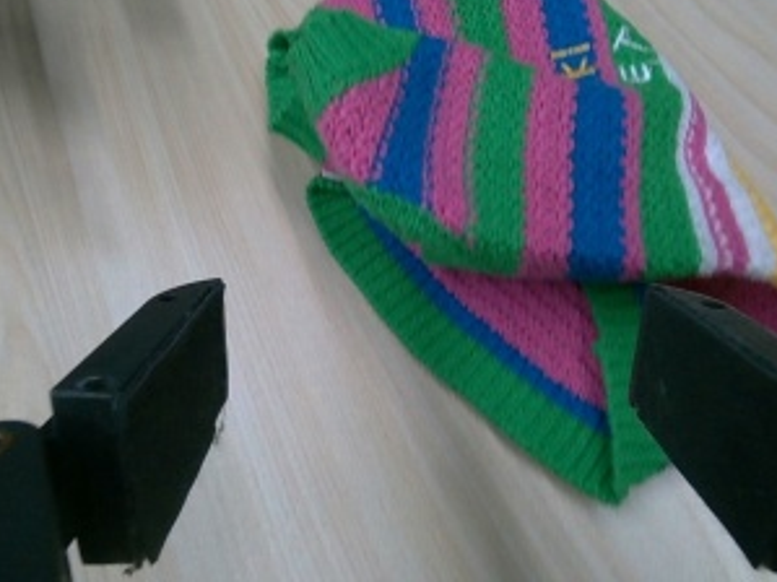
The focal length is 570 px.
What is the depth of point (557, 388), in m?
0.172
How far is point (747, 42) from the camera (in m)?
0.210
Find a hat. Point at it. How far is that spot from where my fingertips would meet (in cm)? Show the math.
Where the fingertips would meet: at (418, 303), depth: about 11.2 cm
Hat: at (528, 185), depth: about 17.0 cm
Forward = object depth - fingertip depth = 17.0 - 11.2 = 5.8 cm
Right of the fingertips: about 3.8 cm
Down from the fingertips: about -3.2 cm
Distance = sqrt(forward^2 + right^2 + down^2) = sqrt(5.8^2 + 3.8^2 + (-3.2)^2) = 7.6 cm
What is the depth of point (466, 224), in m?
0.164
